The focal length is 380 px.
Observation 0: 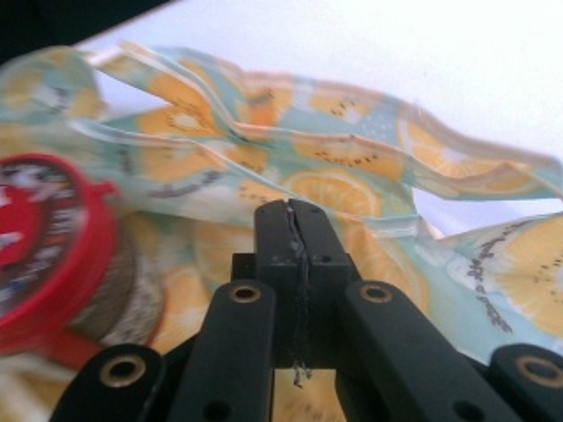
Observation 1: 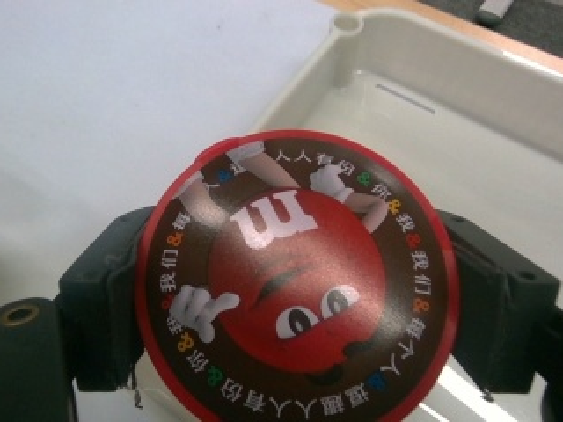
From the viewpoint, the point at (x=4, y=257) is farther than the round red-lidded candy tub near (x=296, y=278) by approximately 10.6 cm.
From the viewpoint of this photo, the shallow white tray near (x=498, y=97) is 19.8 cm away.
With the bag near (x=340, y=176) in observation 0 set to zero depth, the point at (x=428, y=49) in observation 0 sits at 8.6 cm.
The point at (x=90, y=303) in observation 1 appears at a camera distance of 6.3 cm.
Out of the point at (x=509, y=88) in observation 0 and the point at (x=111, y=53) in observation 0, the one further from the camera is the point at (x=509, y=88) in observation 0.
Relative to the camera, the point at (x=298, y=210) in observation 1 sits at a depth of 7.3 cm.
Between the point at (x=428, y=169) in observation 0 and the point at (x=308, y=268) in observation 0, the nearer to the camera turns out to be the point at (x=308, y=268) in observation 0.
